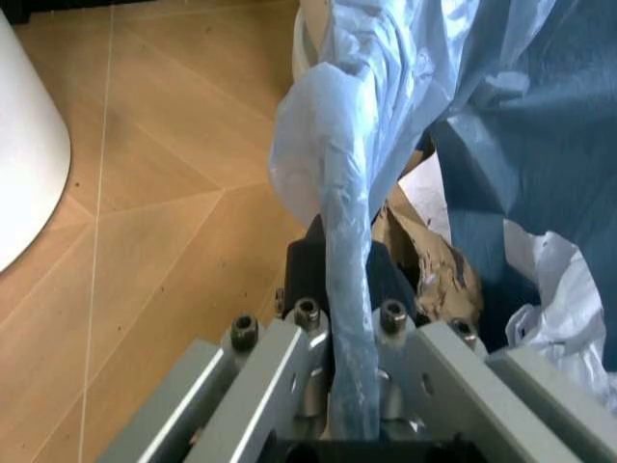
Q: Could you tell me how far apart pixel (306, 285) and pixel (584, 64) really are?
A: 0.158 m
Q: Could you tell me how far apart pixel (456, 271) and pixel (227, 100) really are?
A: 0.522 m
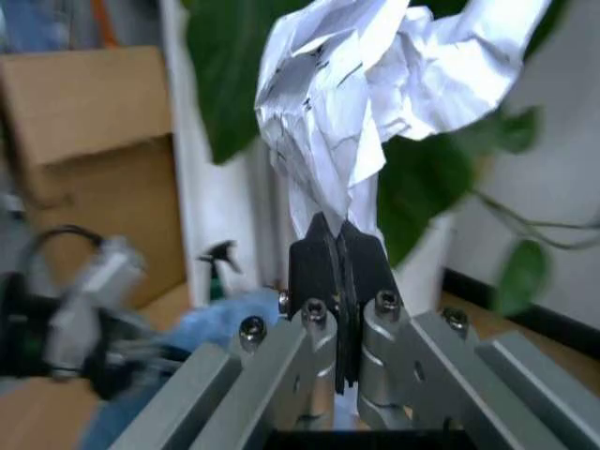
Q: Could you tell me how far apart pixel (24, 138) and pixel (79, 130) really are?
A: 0.096 m
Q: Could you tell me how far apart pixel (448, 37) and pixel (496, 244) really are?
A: 0.879 m
